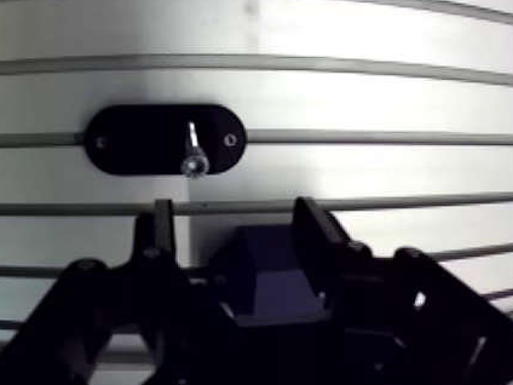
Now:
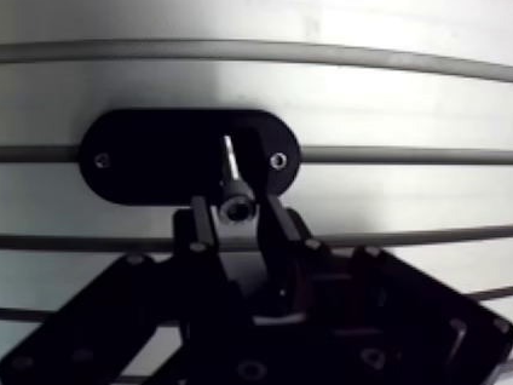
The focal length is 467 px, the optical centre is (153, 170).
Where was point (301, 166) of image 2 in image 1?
[248, 145]
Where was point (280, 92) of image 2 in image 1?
[230, 91]
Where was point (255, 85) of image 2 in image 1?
[212, 86]
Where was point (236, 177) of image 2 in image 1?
[195, 146]
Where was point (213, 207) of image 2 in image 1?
[182, 178]
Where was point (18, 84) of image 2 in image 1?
[37, 88]
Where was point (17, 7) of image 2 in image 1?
[36, 32]
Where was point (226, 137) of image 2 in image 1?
[190, 122]
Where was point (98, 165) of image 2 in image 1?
[99, 145]
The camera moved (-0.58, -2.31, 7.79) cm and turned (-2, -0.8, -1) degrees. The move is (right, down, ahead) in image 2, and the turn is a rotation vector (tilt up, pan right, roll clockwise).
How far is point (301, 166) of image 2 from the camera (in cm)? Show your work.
Match in image 1: (248, 145)
Lens distortion: too large to triangulate
Estimated depth ~ 22.4 cm
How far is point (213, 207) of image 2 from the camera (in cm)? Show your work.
Match in image 1: (182, 178)
Lens distortion: small
Without the rotation = (182, 178) rotated by (2, 0.8, 1) degrees = (189, 162)
Shift in y = 162 - 207 = -45 px
Pixels from centre = 162 - 170 = -8 px
Depth = (focal length * move down - pixels from centre * move ahead) / shift = (467 * (-2.31) - (-8) * 7.79) / (-45) = (-1078.77 - (-62.32)) / (-45) = -1016.45 / (-45) = 22.6 cm
